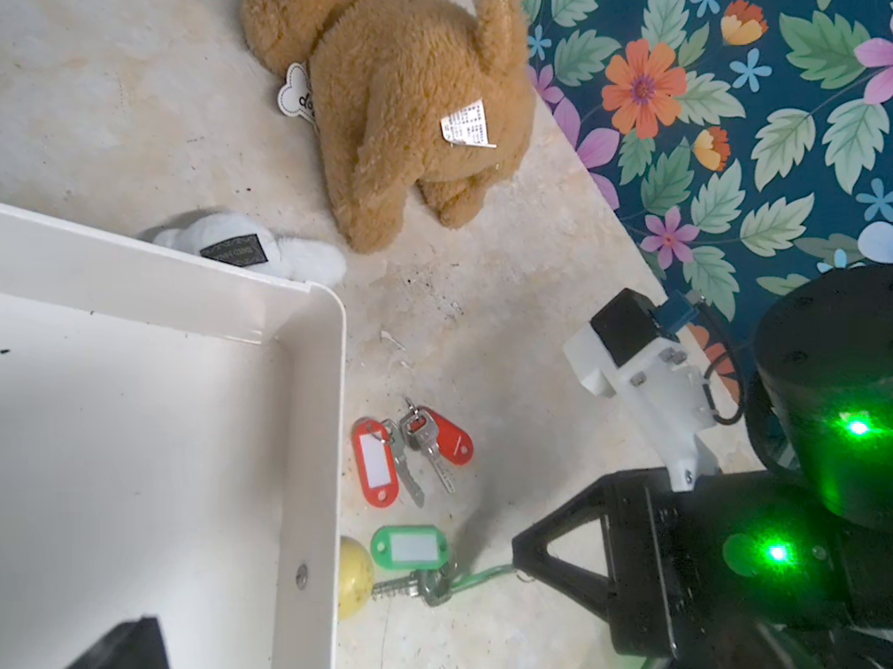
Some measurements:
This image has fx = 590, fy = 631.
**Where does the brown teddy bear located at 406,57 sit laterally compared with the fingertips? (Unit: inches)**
left by 1.0

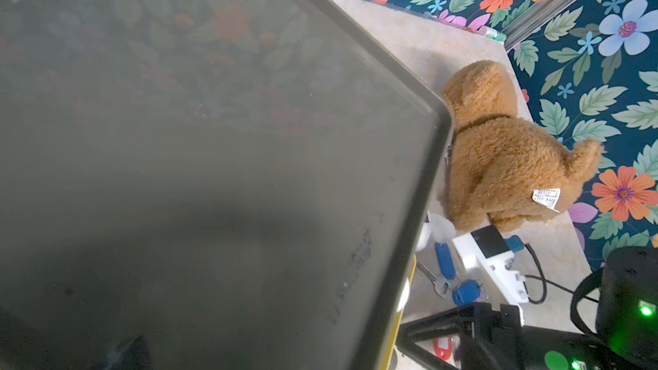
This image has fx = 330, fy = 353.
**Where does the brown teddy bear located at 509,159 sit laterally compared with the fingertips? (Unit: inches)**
right by 9.7

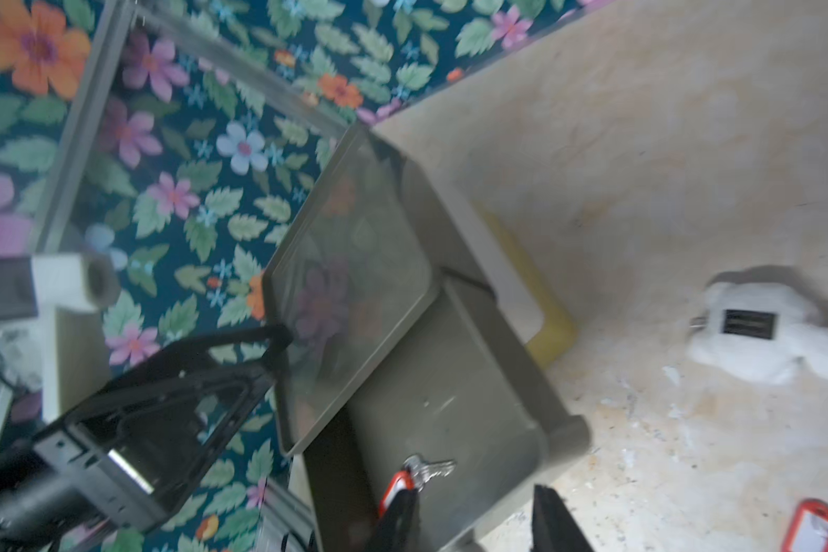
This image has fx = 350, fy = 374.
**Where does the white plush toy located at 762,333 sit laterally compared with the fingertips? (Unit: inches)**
right by 8.0

